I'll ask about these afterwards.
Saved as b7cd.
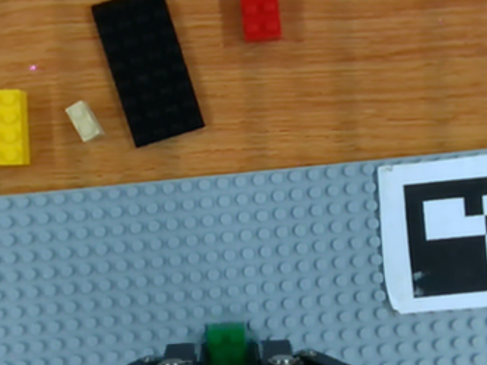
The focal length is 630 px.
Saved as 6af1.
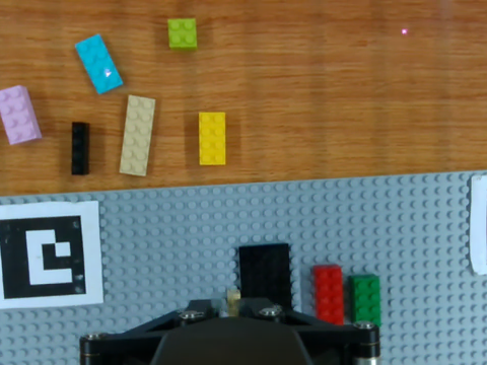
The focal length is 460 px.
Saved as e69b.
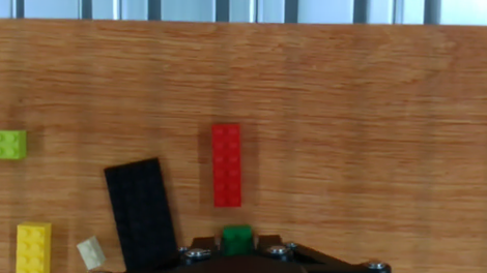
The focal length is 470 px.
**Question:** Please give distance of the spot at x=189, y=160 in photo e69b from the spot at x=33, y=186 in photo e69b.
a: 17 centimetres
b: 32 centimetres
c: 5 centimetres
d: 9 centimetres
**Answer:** d

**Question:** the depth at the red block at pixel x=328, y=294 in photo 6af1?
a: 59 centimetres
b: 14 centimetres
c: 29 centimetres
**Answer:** c

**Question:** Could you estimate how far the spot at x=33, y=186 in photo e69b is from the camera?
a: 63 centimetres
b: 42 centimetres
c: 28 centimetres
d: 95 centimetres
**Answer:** c

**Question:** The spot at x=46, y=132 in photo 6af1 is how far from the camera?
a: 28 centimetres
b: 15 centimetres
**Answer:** a

